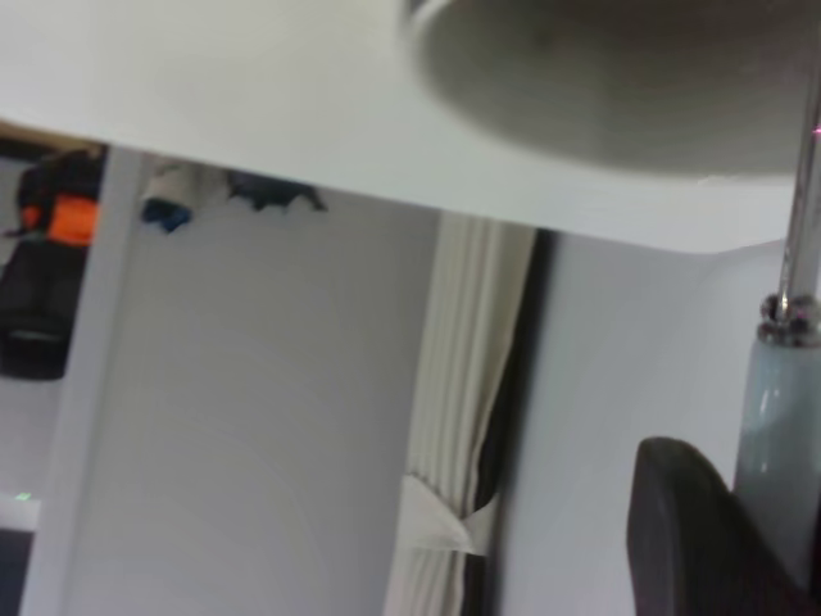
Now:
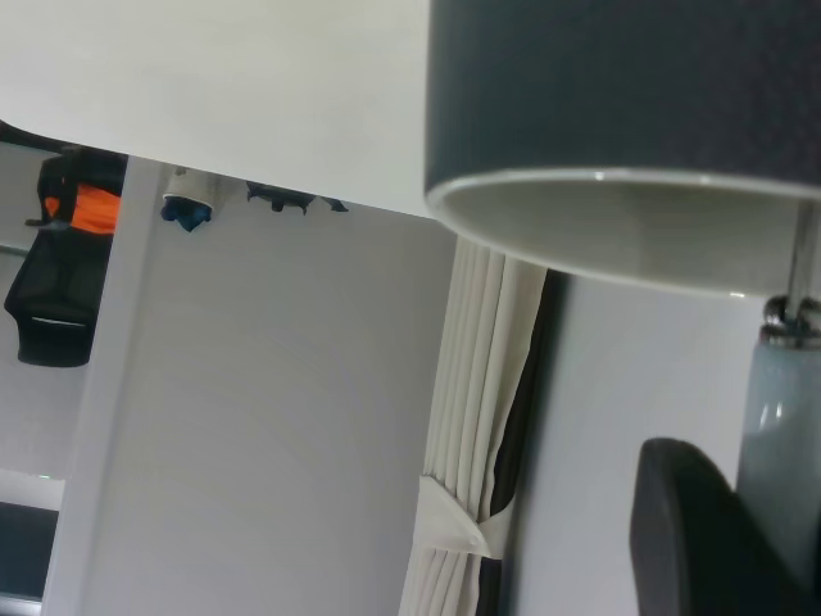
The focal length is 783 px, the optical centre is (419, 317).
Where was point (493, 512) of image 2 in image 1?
[476, 508]
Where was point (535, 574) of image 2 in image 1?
[519, 568]
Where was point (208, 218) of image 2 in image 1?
[188, 219]
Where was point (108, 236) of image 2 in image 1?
[86, 246]
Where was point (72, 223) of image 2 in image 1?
[50, 234]
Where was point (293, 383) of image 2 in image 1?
[274, 385]
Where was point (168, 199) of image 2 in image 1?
[147, 201]
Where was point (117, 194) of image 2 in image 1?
[95, 202]
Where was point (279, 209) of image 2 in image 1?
[259, 209]
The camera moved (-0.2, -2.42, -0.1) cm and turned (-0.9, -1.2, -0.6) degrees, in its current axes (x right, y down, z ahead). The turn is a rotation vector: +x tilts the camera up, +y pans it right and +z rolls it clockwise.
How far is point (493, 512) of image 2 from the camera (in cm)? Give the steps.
Match in image 1: (476, 508)
Lens distortion: small
With the camera's turn undone = (476, 508) rotated by (0.9, 1.2, 0.6) degrees = (490, 496)
Parallax in y = 496 − 512 = -16 px
Pixels from centre = 496 − 317 = 179 px
Depth = (focal length × move down − pixels from centre × move ahead) ÷ parallax = (783 × (-2.42) − 179 × (-0.1)) ÷ (-16) = (-1894.86 − (-17.9)) ÷ (-16) = -1876.96 ÷ (-16) = 117.3 cm
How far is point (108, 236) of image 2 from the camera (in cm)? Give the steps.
Match in image 1: (86, 246)
Lens distortion: small
With the camera's turn undone = (86, 246) rotated by (0.9, 1.2, 0.6) degrees = (106, 231)
Parallax in y = 231 − 236 = -5 px, too small to triangulate
Depth by eye ≈ 373.8 cm
